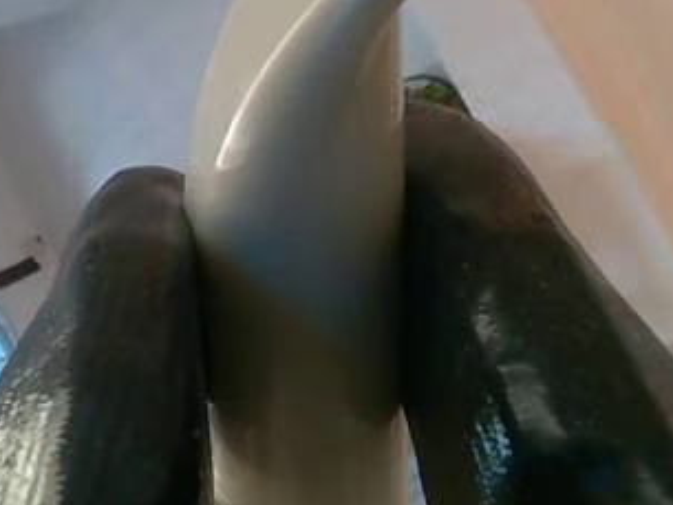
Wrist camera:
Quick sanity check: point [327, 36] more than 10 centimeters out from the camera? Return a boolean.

False

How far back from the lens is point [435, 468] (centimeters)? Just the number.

7.5

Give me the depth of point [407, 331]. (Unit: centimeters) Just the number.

8.2

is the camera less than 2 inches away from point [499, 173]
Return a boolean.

False

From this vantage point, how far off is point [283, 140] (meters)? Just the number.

0.070

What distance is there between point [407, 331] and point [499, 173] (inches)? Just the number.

0.6

